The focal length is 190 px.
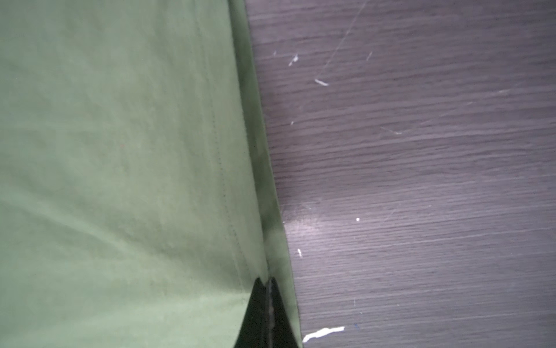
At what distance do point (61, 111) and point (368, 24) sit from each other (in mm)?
146

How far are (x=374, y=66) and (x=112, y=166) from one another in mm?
134

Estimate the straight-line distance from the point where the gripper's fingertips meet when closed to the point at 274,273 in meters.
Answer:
0.038

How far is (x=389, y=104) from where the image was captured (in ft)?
0.340

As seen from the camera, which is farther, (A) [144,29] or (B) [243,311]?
(B) [243,311]

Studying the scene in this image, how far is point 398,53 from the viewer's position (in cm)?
9.7

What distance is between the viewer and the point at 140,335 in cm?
11.2

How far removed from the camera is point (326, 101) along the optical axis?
0.103 meters

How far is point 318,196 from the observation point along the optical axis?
0.386 feet

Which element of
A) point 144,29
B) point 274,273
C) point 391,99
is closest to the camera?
point 144,29

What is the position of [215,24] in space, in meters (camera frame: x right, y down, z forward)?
(-0.024, -0.063, 0.087)

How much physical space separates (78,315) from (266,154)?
0.135m

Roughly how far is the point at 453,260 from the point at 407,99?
10.8 centimetres

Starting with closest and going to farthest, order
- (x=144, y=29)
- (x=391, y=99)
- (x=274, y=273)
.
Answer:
(x=144, y=29), (x=391, y=99), (x=274, y=273)

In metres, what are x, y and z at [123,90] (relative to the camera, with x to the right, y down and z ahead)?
(-0.062, -0.034, 0.083)

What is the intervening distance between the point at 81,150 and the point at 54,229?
4.2 cm

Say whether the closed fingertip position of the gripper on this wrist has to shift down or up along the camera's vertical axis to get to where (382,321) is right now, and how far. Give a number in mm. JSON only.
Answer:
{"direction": "down", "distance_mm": 52}

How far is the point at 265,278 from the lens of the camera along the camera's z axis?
128 mm

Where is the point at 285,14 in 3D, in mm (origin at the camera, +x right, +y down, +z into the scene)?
(8, -71, 92)

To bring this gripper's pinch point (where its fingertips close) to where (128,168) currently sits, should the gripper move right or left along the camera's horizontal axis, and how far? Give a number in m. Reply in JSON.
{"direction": "left", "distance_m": 0.062}

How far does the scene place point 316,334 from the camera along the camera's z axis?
14.8 cm

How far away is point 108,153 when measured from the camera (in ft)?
0.285

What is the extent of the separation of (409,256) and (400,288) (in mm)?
26

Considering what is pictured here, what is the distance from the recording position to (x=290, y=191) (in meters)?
0.117

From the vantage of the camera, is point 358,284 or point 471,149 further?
point 358,284

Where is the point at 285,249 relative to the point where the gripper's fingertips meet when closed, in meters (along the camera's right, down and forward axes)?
(0.012, -0.005, 0.032)

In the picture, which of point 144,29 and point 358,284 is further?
point 358,284
